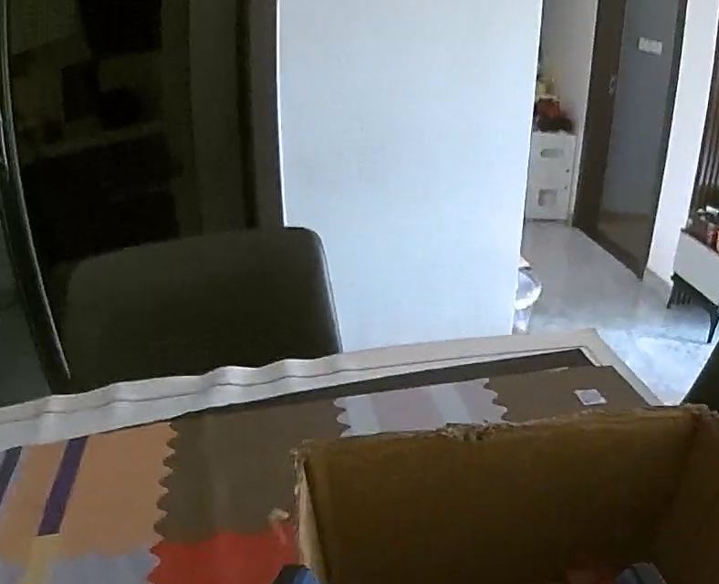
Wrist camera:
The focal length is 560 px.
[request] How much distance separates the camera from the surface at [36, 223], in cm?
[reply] 153.0 cm from the camera.
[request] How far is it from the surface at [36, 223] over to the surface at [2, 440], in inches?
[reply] My estimate is 47.9 in.
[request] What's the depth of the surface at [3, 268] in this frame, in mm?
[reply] That's 1407 mm.
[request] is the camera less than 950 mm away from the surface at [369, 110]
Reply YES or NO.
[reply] NO
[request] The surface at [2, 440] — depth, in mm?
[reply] Depth: 538 mm.
